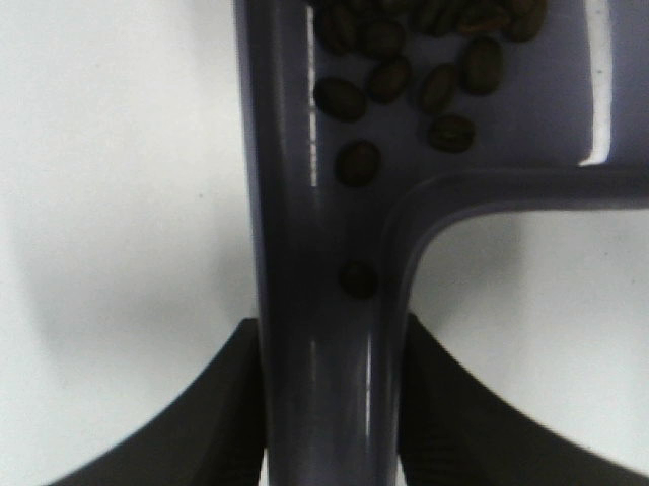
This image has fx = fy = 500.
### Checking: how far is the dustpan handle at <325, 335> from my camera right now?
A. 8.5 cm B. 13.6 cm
B. 13.6 cm

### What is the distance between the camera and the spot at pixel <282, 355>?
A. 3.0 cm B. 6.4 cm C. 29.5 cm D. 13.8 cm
D. 13.8 cm

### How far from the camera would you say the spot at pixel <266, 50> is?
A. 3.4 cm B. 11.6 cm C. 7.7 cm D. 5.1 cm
B. 11.6 cm

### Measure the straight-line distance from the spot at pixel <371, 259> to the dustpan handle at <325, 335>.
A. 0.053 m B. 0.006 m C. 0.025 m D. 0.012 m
C. 0.025 m

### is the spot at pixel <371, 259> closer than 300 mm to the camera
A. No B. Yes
B. Yes

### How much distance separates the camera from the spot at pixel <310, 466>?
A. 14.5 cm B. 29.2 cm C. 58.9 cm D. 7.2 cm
A. 14.5 cm

